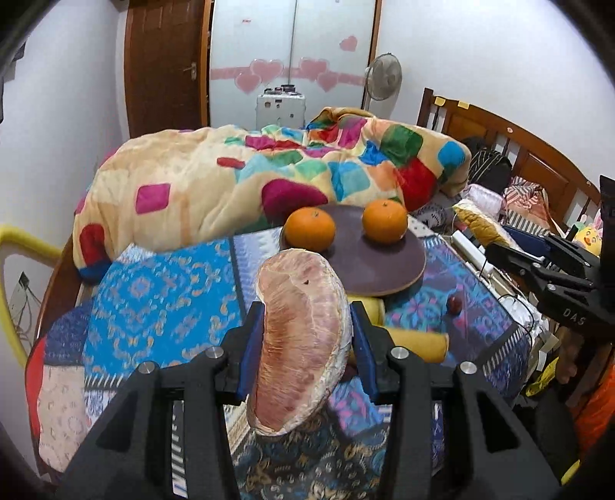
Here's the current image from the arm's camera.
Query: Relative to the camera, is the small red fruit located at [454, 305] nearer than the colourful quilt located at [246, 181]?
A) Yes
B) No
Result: A
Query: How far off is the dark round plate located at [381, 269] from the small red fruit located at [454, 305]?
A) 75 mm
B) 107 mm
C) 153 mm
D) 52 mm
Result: B
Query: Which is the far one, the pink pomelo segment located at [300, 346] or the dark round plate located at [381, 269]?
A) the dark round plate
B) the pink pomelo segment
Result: A
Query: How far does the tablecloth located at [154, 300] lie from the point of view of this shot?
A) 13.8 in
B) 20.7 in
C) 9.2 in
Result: C
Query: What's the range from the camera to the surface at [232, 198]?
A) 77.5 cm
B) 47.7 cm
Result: B
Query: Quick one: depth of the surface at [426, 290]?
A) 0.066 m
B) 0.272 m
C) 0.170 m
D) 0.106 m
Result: B
